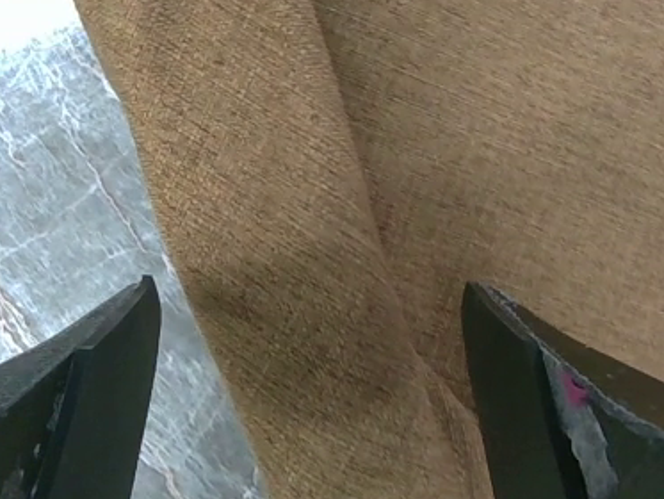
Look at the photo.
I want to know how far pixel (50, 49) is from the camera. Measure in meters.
Close to 0.171 m.
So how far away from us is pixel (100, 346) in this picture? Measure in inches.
Looks like 4.3 in.
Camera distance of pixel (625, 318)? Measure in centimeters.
Depth: 20.3 cm.
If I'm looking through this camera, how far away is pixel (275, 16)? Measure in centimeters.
15.6 cm.
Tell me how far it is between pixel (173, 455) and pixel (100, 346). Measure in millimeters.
I get 94 mm.
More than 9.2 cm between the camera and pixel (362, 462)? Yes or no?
Yes.
